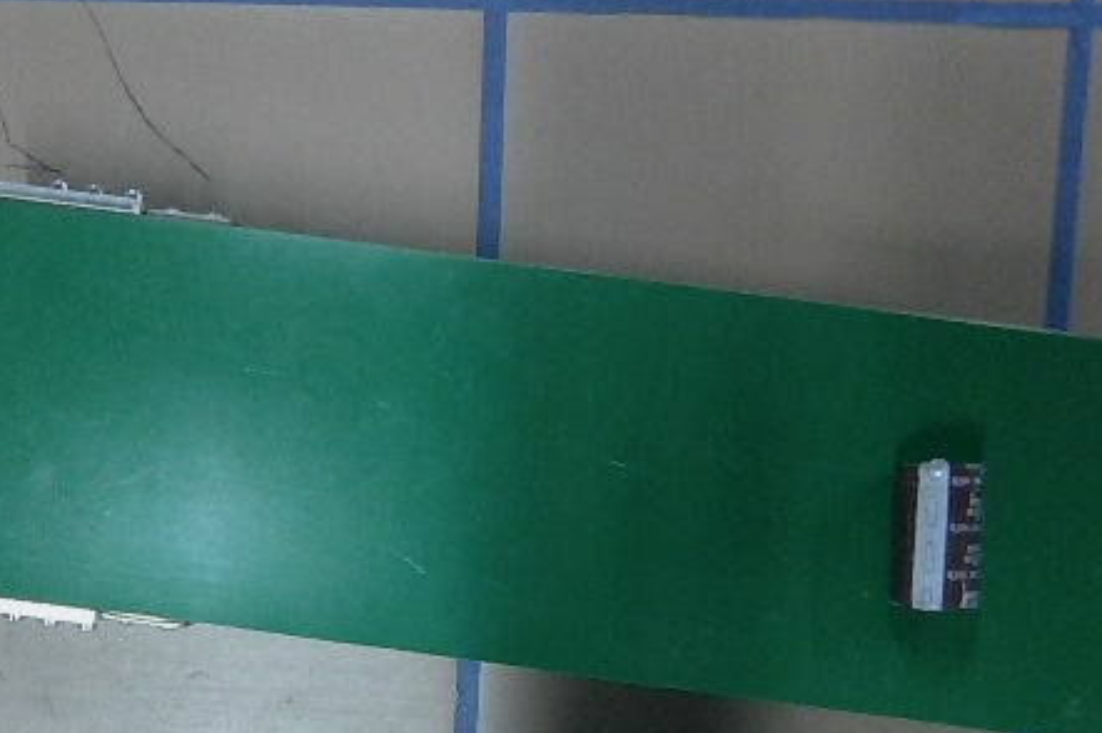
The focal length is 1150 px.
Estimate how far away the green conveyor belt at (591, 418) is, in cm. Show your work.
Real size ≈ 14.7 cm
Endpoints: (559, 668), (610, 277)
Size in pixels = sqrt((610 - 559)^2 + (668 - 277)^2) = 394 px
Depth = focal length * real size / size in pixels = 1150 * 14.7 / 394 = 42.9 cm
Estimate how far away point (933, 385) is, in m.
0.43
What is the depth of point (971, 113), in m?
0.49
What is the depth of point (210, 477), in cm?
43.3
